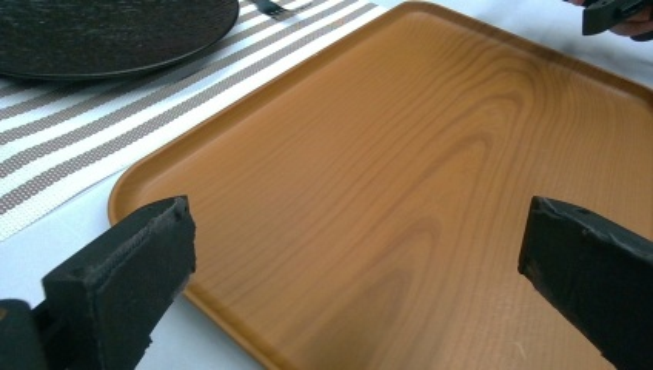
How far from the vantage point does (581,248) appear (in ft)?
0.228

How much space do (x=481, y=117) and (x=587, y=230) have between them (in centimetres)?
21.2

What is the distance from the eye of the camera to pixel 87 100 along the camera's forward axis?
222 mm

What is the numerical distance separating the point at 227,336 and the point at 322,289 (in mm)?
46

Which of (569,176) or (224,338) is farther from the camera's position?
(569,176)

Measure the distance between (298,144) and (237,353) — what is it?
0.415 ft

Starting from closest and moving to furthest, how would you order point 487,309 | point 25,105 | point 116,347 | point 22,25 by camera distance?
1. point 116,347
2. point 487,309
3. point 25,105
4. point 22,25

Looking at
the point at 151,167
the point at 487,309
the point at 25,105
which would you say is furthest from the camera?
the point at 25,105

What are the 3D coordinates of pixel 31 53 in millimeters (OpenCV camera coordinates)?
(-209, -93, 235)

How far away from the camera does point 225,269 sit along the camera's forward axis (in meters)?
0.158

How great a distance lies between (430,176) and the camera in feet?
0.698

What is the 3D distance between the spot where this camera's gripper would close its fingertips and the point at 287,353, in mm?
72

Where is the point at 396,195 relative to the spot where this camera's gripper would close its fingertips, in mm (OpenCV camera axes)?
(32, -2, 86)

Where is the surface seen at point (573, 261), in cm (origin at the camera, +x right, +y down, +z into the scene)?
(5.3, 1.6, 7.2)

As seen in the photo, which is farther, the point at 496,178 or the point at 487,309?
the point at 496,178

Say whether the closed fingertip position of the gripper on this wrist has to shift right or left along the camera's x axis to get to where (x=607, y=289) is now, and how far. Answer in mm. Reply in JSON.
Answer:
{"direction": "right", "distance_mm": 45}

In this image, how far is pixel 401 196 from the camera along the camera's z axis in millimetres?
200

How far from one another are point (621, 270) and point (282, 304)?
0.401ft

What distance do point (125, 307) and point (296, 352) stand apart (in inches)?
3.66

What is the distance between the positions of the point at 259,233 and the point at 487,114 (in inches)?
7.96

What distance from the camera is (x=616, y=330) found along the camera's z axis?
0.064 m

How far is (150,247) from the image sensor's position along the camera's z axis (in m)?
0.070

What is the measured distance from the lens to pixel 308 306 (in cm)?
15.2

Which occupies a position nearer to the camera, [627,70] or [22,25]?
[22,25]

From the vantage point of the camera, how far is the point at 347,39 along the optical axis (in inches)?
11.66

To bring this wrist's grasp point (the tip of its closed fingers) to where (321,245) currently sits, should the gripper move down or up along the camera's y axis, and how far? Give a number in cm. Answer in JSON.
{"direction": "down", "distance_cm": 2.4}

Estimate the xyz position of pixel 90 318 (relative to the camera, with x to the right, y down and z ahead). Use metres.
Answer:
(-0.039, 0.022, 0.054)
